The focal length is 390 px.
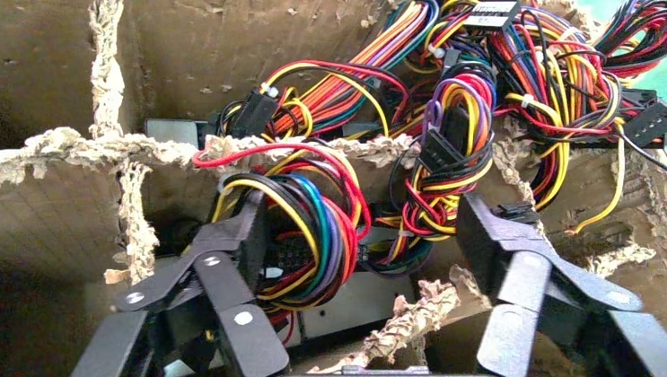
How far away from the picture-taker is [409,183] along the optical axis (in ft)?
0.59

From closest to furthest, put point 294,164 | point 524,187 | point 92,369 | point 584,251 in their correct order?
point 92,369 → point 294,164 → point 524,187 → point 584,251

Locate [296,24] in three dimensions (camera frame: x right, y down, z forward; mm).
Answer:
(-20, -88, 210)

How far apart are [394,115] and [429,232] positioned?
7.0 cm

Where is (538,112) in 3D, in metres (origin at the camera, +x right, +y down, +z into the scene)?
(0.101, -0.038, 0.192)

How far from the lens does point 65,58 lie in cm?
19.2

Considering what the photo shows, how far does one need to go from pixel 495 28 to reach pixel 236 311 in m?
0.17

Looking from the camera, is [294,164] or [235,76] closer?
[294,164]

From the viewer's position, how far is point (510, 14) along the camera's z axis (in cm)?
17.8

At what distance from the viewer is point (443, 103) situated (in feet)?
0.54

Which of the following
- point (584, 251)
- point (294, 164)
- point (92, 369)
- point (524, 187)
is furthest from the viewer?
point (584, 251)

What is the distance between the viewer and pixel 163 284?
98mm

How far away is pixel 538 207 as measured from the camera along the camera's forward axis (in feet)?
0.76

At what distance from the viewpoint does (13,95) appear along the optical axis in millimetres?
205

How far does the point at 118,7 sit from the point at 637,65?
25.4 centimetres

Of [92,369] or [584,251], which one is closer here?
[92,369]

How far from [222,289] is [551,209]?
240 mm

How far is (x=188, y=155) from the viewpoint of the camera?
0.432 ft

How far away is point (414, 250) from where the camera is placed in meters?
0.21

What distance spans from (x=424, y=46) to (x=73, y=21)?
168 millimetres

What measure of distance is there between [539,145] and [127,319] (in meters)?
0.21

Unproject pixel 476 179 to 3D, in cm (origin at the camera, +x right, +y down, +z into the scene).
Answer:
(6.0, -0.4, 16.4)

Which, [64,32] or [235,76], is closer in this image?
[64,32]
